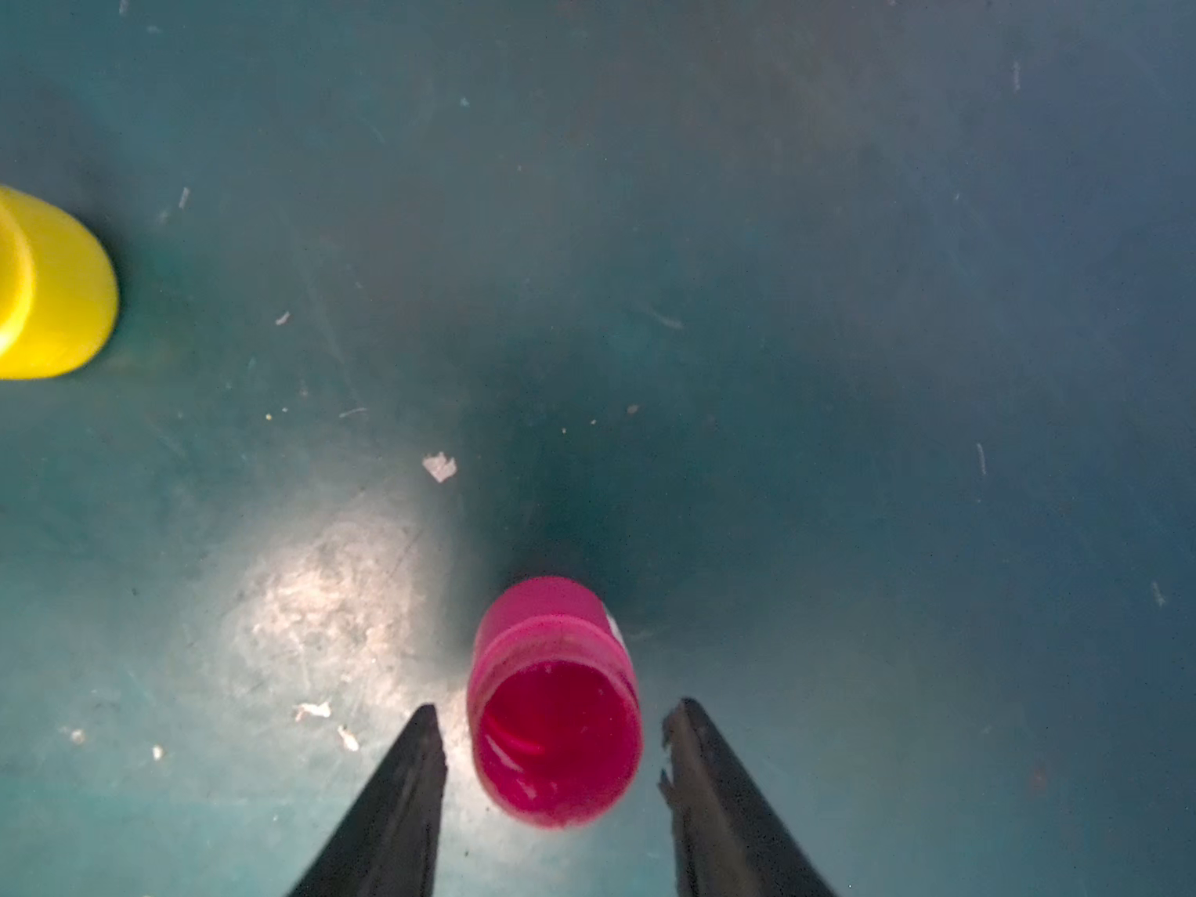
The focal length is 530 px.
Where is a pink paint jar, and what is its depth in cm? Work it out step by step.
Location: (558, 634)
Opposite edges: (467, 712), (636, 691)
Apparent span = √((636 - 467)² + (712 - 691)²) = 170 px
Real span ≈ 2.8 cm
Distance = focal length × real span / apparent span = 530 × 2.8 / 170 = 8.7 cm
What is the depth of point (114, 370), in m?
0.11
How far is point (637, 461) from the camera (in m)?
0.12
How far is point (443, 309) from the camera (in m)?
0.11
